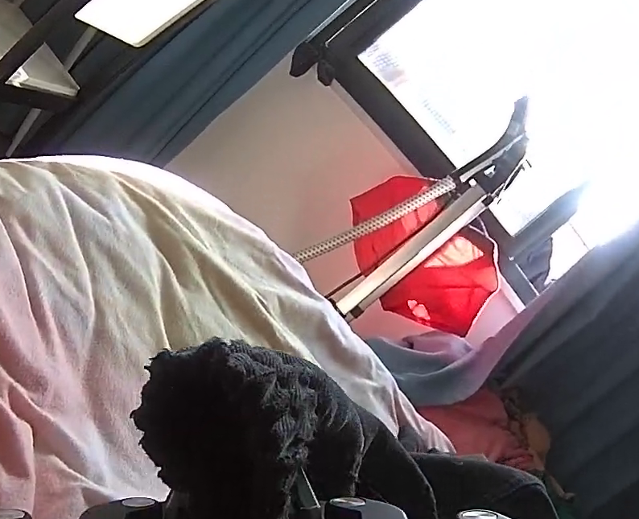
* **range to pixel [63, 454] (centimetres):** 23
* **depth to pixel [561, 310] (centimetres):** 154
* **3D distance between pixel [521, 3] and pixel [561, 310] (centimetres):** 101
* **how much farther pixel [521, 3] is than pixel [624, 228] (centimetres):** 26
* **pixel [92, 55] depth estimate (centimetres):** 162
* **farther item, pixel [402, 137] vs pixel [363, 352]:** pixel [402, 137]
